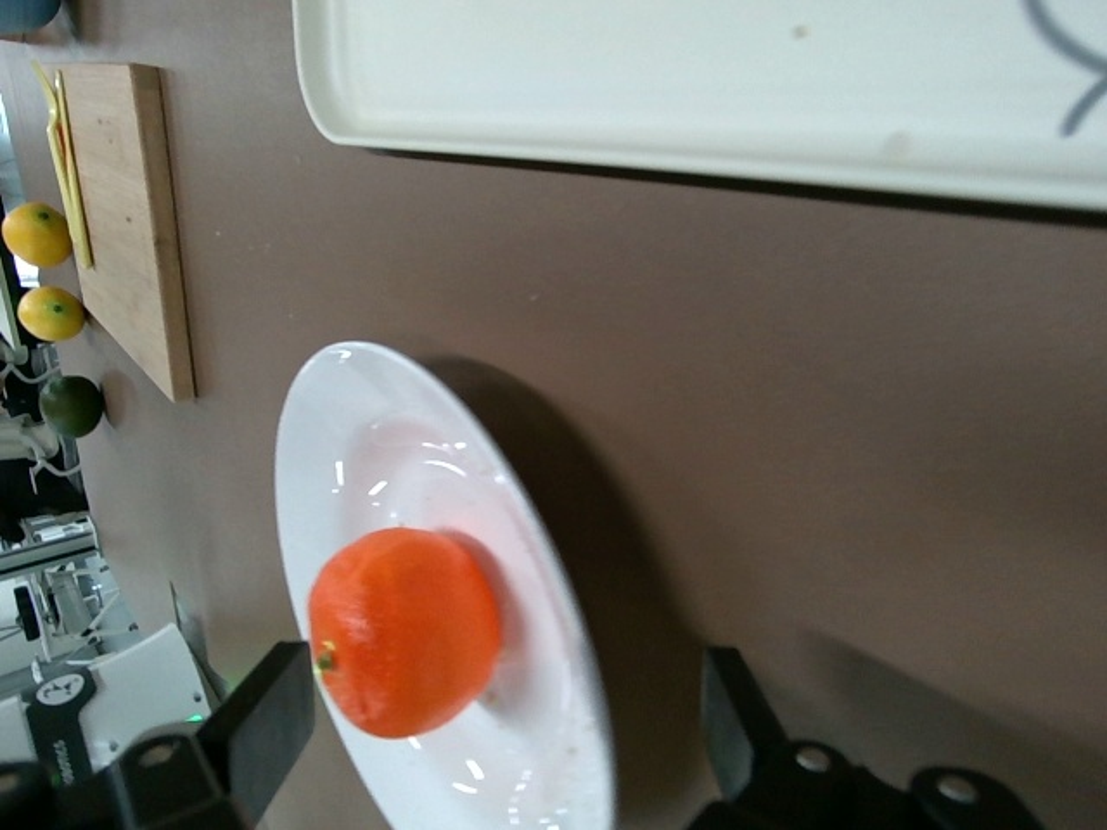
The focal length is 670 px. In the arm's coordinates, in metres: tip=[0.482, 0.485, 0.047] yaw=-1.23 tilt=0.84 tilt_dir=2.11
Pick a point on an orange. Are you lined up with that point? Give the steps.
Orange: at (407, 630)
Going straight down, the gripper lands at: (563, 633)
Offset right in the picture ≈ -0.062 m
Offset up in the picture ≈ -0.023 m
Picture right, in the arm's axes = (cos(yaw), sin(yaw)) = (cos(-1.23), sin(-1.23)) = (0.334, -0.942)
Picture up, in the arm's axes = (-sin(yaw), cos(yaw)) = (0.942, 0.334)
Move = offset right * picture right + offset up * picture up = -0.062 * (0.334, -0.942) + (-0.023) * (0.942, 0.334) = (-0.042, 0.051) m
New position = tip + move = (0.482, 0.485) + (-0.042, 0.051) = (0.440, 0.536) m
Distance to move = sqrt((-0.042)^2 + 0.051^2) = 0.066 m
Lined up (within 0.02 m)? 0.066 >= 0.02, so no
